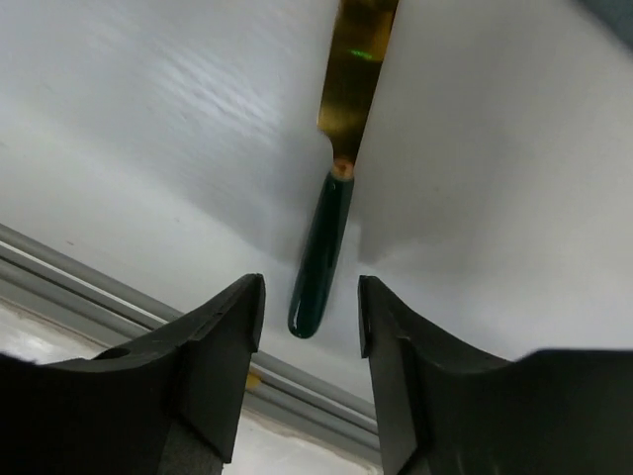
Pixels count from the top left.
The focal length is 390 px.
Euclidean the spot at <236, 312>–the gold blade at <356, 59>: 8 cm
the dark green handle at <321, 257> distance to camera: 15 cm
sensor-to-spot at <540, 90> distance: 12 cm
